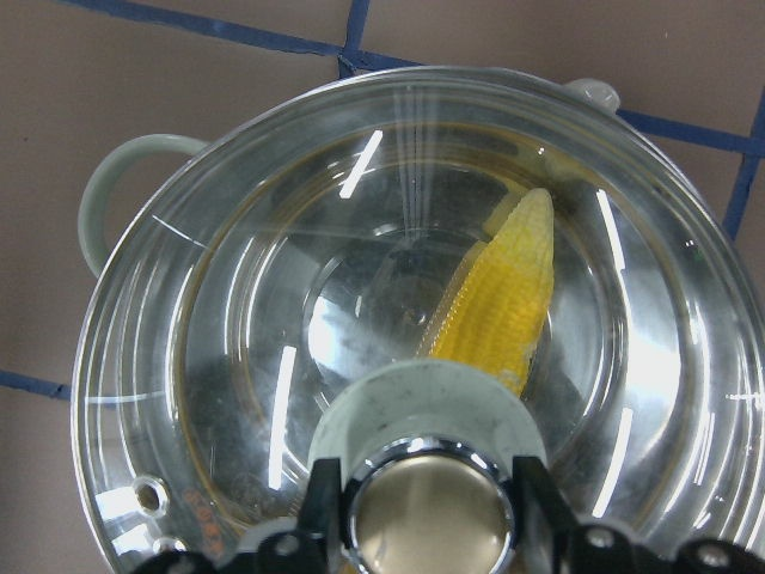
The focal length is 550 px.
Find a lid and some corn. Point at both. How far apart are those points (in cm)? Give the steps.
Lid: at (285, 269), depth ≈ 23.7 cm
Corn: at (487, 322), depth ≈ 24.6 cm
Offset in the image plane ≈ 9.1 cm
Depth offset = 24.6 − 23.7 = 0.9 cm
Total distance = √(offset in the image plane² + depth offset²) = √(9.1² + 0.9²) = 9.1 cm
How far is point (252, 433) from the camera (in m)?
0.239
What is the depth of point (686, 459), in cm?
21.6
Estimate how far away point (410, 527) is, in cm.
13.1
